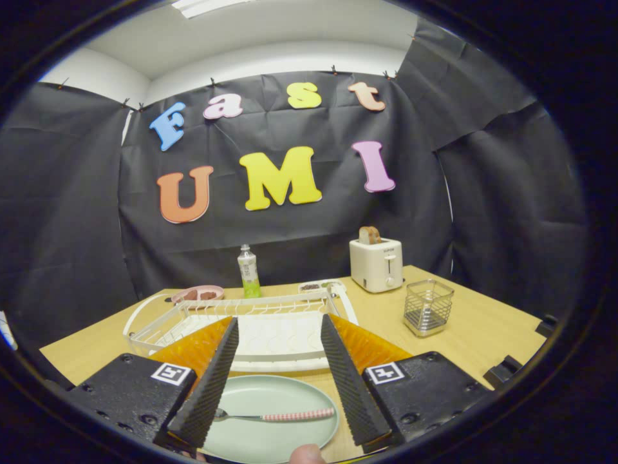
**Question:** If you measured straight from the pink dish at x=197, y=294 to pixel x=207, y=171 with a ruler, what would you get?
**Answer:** About 64.4 centimeters

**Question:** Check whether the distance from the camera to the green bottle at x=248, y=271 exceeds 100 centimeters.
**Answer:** No

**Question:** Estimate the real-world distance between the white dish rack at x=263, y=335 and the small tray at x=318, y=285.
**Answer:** About 35.7 centimeters

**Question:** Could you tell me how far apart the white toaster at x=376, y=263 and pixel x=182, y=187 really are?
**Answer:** About 91.2 centimeters

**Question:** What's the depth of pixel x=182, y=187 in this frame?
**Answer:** About 84.0 centimeters

